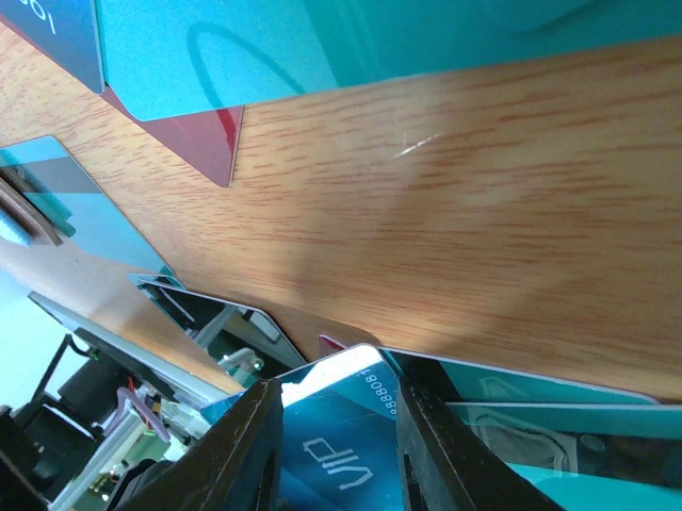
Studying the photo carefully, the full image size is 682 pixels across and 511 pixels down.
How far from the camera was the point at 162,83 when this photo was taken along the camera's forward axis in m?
0.065

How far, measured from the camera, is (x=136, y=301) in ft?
0.686

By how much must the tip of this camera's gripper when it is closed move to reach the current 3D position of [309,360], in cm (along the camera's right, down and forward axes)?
(-0.9, -0.1, 3.0)

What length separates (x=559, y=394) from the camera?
6.8 centimetres

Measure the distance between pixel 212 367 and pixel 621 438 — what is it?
198 mm

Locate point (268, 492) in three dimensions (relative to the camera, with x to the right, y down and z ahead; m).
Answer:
(-0.014, 0.049, 0.084)

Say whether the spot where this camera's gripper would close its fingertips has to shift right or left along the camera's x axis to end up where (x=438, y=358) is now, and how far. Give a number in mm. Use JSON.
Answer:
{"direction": "right", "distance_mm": 19}

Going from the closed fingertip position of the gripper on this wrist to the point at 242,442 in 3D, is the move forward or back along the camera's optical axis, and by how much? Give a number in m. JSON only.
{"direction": "back", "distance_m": 0.029}

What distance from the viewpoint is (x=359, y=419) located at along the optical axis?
0.343 feet

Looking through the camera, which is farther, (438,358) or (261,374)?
(261,374)

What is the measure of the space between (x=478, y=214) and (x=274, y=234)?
43mm

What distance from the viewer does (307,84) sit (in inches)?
1.98

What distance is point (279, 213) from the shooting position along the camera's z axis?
0.075 metres

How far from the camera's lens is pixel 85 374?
0.459 m

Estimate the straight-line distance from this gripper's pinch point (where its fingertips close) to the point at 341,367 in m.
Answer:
0.007

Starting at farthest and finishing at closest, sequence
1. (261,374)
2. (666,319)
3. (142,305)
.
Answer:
(142,305) → (261,374) → (666,319)

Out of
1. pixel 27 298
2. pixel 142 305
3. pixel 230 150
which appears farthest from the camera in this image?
pixel 27 298

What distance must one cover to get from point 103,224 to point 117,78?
3.30 inches

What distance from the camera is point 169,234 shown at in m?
0.115

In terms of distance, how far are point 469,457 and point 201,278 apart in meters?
0.092

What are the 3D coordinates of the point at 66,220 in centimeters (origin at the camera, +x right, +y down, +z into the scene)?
(-11.1, -1.3, 16.9)

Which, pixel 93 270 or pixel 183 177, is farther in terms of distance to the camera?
pixel 93 270

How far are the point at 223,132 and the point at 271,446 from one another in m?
0.064

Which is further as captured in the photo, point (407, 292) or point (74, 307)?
point (74, 307)

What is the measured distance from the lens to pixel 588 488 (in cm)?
8.5

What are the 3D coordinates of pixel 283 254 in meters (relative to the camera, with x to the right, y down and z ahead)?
(-0.011, 0.001, 0.086)

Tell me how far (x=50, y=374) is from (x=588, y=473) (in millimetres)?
571
